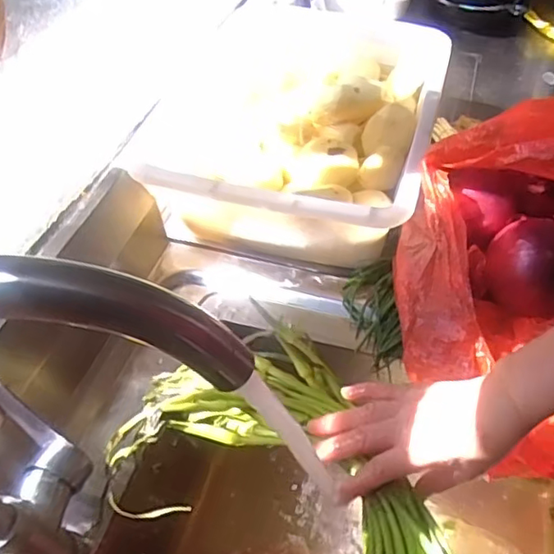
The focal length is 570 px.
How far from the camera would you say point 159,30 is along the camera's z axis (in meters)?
1.261

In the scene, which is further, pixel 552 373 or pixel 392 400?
pixel 392 400

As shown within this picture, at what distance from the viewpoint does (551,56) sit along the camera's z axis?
87.9 centimetres

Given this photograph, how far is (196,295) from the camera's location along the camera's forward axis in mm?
631

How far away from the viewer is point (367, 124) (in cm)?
63.4

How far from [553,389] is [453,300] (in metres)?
0.140

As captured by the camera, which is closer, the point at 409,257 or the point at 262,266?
the point at 409,257

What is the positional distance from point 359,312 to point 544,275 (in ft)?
0.620

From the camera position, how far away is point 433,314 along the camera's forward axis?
1.705 ft

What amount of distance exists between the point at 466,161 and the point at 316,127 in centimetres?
19.3

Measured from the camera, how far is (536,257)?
500 millimetres

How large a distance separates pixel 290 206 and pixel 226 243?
5.62 inches

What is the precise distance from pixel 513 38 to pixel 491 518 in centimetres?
72.4

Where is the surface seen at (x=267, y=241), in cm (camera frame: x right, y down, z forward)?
(-0.9, -4.0, 63.1)

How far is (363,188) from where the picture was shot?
1.928 ft

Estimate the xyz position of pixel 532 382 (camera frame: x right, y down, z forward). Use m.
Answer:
(0.183, 0.076, 0.395)

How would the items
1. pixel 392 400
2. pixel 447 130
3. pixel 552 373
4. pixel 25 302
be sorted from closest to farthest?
pixel 25 302 → pixel 552 373 → pixel 392 400 → pixel 447 130

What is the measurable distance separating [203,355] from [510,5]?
0.852m

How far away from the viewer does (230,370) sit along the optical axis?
0.864ft

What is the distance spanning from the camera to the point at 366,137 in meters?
0.629

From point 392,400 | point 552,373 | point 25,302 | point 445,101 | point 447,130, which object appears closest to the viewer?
point 25,302

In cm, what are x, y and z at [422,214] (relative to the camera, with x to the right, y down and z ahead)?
(14.6, -6.3, 55.5)

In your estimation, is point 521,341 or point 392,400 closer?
point 392,400
